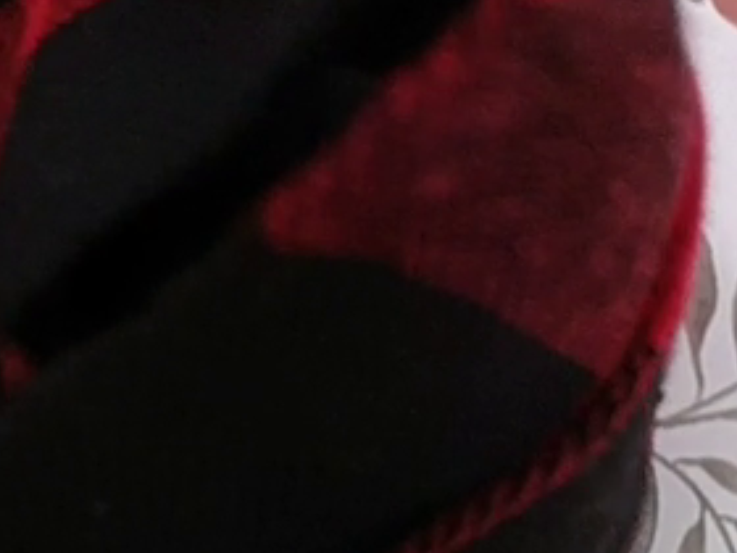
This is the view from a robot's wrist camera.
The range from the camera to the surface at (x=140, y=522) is 7.2 cm.
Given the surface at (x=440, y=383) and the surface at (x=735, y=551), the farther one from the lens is the surface at (x=735, y=551).
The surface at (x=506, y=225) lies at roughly 7.6 cm from the camera.
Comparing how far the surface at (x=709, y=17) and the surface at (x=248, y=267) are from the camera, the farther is the surface at (x=709, y=17).
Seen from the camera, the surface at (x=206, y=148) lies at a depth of 7.9 cm.
